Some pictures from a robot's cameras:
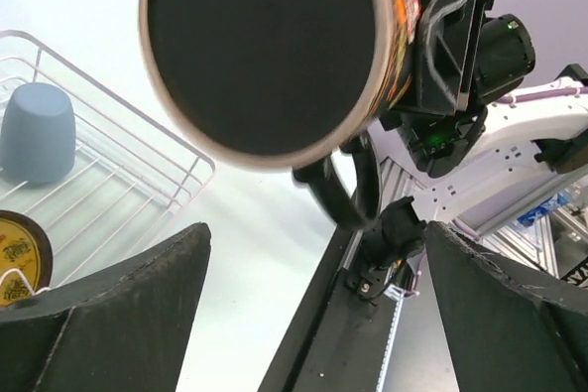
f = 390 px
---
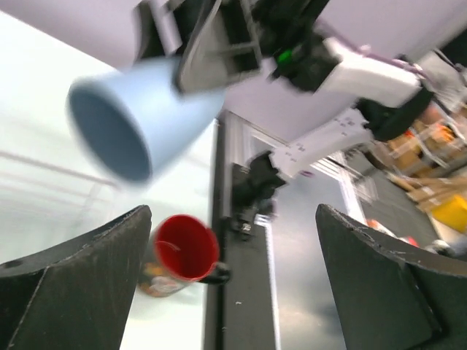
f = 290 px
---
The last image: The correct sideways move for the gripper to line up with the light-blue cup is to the left.
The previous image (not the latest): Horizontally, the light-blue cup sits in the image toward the left.
